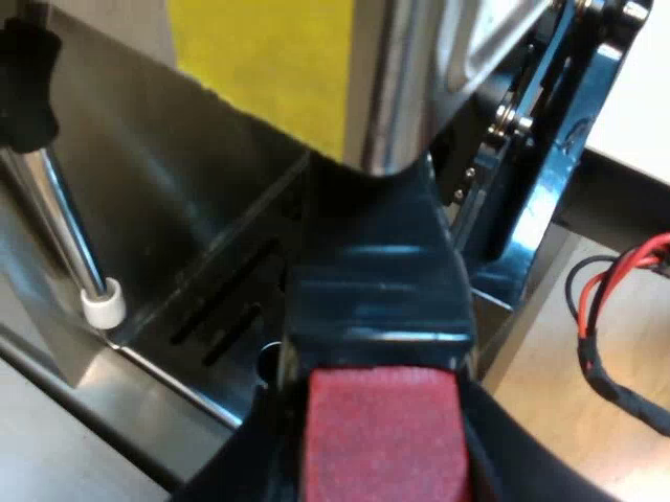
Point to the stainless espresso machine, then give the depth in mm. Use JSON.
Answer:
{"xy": [147, 183], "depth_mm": 219}

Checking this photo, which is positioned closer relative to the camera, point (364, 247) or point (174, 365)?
point (364, 247)

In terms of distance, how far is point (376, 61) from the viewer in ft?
0.216

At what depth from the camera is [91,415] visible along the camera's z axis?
235mm

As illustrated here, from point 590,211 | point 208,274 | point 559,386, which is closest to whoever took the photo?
point 208,274

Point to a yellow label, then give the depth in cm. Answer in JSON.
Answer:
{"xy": [267, 63], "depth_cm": 7.5}

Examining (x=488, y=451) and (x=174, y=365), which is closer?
(x=488, y=451)

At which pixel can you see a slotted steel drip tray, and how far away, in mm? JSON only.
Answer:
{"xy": [224, 309], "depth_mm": 261}

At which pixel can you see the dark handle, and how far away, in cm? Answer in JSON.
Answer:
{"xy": [372, 282], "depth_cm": 8.5}

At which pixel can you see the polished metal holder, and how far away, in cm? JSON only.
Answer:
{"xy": [403, 84], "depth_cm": 6.8}

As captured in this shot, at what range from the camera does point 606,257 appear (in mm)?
363

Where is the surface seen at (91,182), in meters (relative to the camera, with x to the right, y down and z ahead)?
(-0.077, -0.026, 0.195)

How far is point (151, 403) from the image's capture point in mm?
236

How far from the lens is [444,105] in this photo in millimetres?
76

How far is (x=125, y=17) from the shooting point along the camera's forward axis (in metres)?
0.087

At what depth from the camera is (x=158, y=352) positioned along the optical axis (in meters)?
0.245

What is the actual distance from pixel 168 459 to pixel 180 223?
88 millimetres

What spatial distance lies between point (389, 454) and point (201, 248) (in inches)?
8.23

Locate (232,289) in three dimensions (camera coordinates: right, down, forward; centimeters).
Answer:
(-4.7, 0.9, 26.8)

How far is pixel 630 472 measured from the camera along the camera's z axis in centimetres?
29.0

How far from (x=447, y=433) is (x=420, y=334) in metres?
0.013
